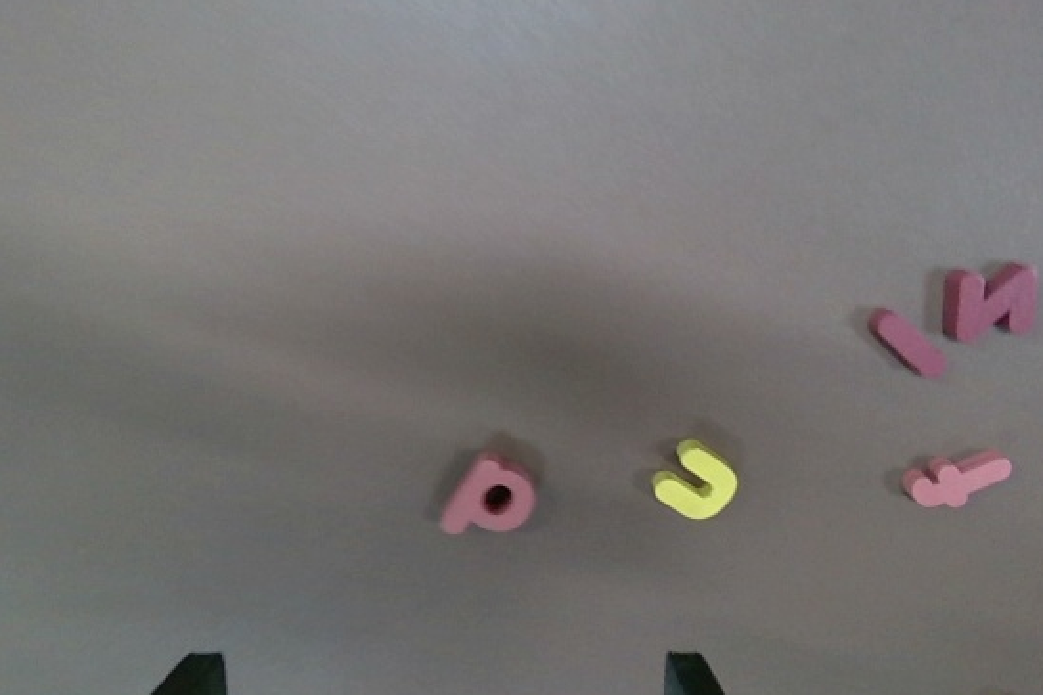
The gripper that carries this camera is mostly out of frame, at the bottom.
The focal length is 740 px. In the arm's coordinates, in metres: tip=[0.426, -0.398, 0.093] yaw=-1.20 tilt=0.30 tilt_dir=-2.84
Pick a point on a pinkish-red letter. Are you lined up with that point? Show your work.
Pinkish-red letter: at (485, 491)
Spot straight below the gripper: (469, 456)
Error right in the image ≈ 0.005 m
Error up in the image ≈ -0.010 m
Image right, in the arm's axes = (cos(yaw), sin(yaw)) = (cos(-1.20), sin(-1.20)) = (0.362, -0.932)
Image up, in the arm's axes = (-sin(yaw), cos(yaw)) = (0.932, 0.362)
Move = error right · image right + error up · image up = 0.005 · (0.362, -0.932) + (-0.010) · (0.932, 0.362) = (-0.008, -0.008) m
Target = tip + move = (0.426, -0.398) + (-0.008, -0.008) = (0.418, -0.406) m
Distance to move = √((-0.008)² + (-0.008)²) = 0.011 m
Lined up (within 0.02 m)? 0.011 < 0.02, so yes
